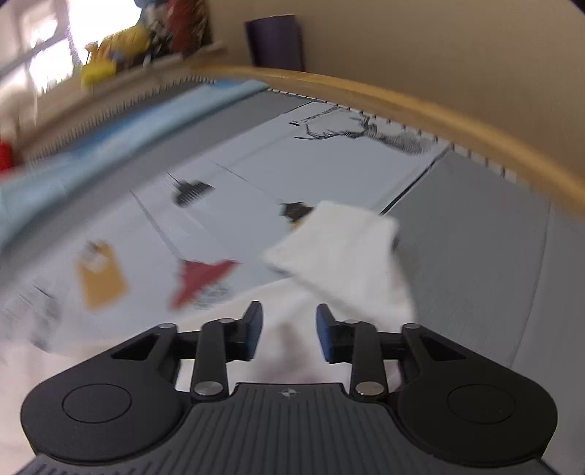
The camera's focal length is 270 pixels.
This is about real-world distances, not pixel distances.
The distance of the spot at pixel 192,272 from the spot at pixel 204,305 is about 44 mm.
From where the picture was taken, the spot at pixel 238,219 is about 302 mm away.
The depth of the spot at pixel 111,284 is 252 mm.
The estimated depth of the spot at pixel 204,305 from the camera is 228 mm.
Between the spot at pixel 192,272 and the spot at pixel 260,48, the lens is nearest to the spot at pixel 192,272.
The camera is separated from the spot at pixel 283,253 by 262 mm.
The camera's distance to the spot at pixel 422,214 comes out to 281 mm.
